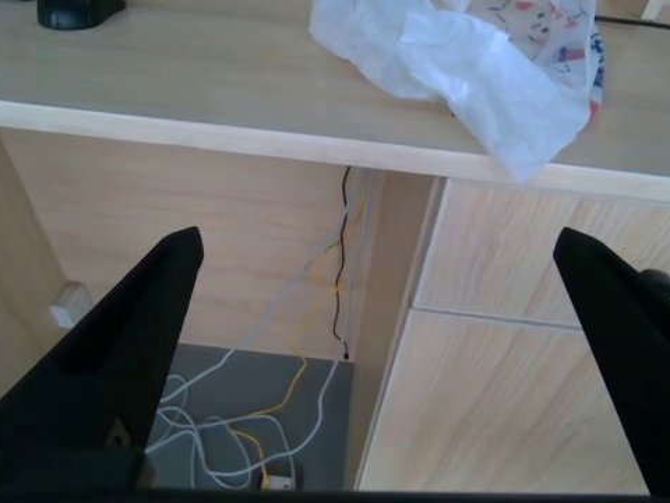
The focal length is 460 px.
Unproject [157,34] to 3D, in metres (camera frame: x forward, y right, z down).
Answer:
(0.406, -0.153, -0.187)

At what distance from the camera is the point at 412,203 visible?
0.416 metres

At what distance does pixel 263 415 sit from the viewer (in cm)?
110.5

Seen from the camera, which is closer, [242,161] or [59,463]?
[59,463]

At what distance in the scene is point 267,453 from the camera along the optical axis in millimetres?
1051

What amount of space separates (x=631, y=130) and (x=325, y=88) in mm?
223

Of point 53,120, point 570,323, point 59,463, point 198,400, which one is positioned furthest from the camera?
point 198,400

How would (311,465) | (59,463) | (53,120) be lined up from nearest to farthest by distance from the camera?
1. (59,463)
2. (53,120)
3. (311,465)

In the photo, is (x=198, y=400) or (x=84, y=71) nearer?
(x=84, y=71)

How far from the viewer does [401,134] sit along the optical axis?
294 mm

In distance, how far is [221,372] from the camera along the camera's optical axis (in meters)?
1.178

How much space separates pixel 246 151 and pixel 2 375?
0.954 m

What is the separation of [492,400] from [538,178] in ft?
0.885

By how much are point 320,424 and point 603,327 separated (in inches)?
42.10

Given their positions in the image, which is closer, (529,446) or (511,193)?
(511,193)

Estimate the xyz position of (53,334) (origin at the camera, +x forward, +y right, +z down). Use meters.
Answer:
(1.090, -0.653, 0.195)

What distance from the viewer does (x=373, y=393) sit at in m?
0.558

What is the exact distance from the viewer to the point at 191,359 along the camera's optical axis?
120.0 centimetres

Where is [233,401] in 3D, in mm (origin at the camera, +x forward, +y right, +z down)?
(1131, -245, 369)

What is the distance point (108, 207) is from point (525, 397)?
2.793 ft

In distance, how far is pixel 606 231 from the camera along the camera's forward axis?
0.315 m

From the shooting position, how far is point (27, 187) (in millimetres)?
939

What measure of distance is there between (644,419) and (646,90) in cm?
39.7
